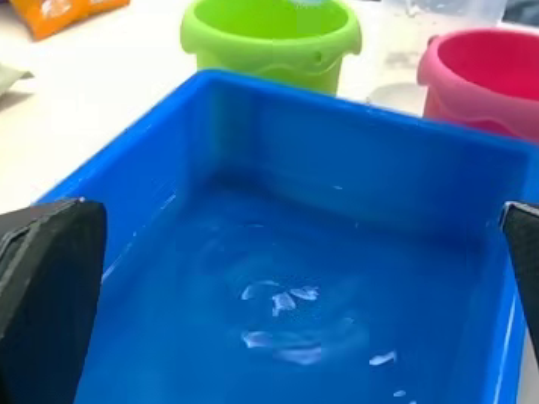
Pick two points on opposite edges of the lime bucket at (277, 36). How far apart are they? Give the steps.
Actual span ≈ 11.7 cm
Edge pixels: (184, 18), (358, 52)
Apparent span = √((358 − 184)² + (52 − 18)²) = 177 px
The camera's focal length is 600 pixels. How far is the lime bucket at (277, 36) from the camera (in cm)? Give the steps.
Distance from the camera = focal length × actual span / apparent span = 600 × 11.7 / 177 = 39.7 cm
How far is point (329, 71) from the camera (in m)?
0.386
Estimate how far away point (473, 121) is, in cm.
33.1
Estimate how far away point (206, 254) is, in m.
0.330
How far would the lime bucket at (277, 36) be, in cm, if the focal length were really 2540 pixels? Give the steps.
Distance from the camera = focal length × actual span / apparent span = 2540 × 11.7 / 177 = 167.9 cm
